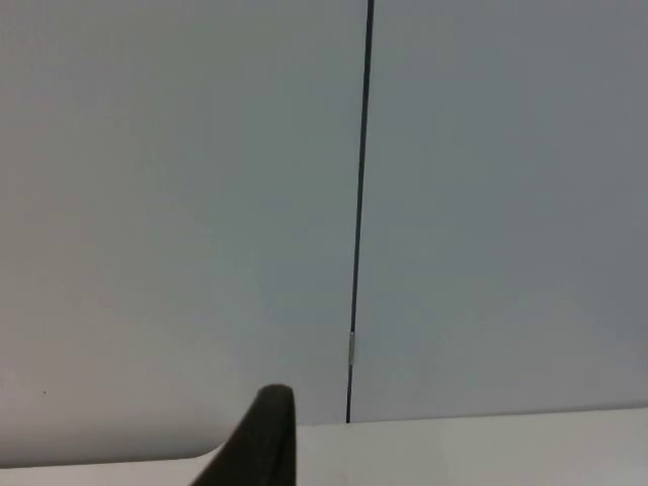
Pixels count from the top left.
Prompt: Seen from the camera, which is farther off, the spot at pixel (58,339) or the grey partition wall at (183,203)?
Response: the spot at pixel (58,339)

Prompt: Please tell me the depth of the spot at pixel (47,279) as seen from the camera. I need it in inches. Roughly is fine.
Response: Roughly 19 inches from the viewpoint.

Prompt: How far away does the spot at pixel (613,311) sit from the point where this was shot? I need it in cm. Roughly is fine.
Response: 56 centimeters, roughly.

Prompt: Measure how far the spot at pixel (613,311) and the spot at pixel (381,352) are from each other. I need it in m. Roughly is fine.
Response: Straight line: 0.21 meters.

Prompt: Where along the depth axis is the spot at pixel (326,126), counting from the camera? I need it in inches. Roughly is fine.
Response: I'd say 16 inches.

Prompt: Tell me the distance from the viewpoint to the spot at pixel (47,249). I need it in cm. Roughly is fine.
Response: It's roughly 47 centimeters from the lens.

